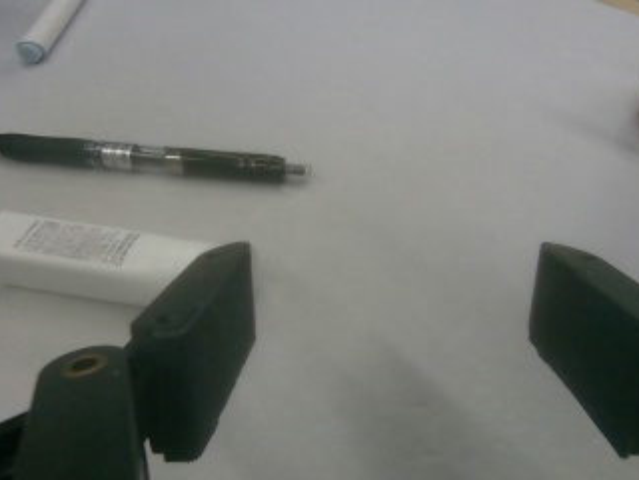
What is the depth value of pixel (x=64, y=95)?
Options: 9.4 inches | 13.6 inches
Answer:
9.4 inches
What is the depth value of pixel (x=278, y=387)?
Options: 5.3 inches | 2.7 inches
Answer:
5.3 inches
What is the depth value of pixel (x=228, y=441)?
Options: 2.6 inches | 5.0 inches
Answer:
5.0 inches
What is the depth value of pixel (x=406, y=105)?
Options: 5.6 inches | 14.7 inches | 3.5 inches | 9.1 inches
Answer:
9.1 inches
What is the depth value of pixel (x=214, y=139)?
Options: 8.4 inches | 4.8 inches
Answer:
8.4 inches
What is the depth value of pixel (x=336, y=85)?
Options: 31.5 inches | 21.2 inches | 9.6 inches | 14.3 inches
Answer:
9.6 inches
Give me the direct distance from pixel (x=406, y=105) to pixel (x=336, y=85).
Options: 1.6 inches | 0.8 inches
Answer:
1.6 inches
